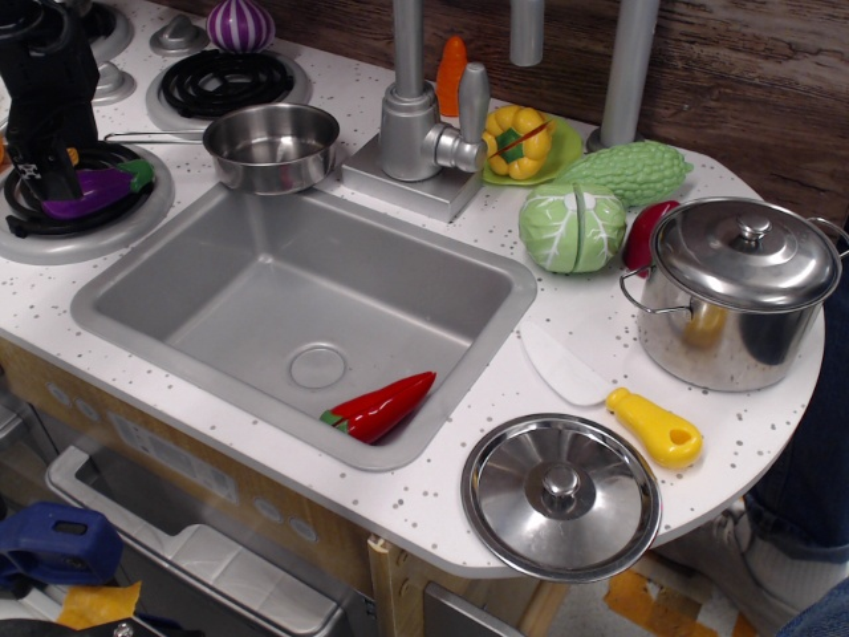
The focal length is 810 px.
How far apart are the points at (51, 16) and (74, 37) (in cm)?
1.6
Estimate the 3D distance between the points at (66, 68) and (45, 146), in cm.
4.7
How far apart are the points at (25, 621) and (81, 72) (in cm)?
31.9
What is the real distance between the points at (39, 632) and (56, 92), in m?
0.33
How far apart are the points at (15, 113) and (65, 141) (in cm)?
8.4
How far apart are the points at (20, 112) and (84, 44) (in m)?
0.05
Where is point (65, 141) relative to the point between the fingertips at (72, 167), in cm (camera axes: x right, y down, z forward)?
-1.2, -2.1, 1.7
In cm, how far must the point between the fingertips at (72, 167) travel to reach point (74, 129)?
3.0
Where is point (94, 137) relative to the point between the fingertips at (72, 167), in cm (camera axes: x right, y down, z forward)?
0.8, -2.4, 1.6
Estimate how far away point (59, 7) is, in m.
0.46
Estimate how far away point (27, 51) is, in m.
0.45
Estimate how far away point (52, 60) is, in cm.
45.5
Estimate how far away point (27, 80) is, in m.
0.46
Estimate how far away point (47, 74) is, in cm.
46.1
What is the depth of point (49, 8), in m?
0.46
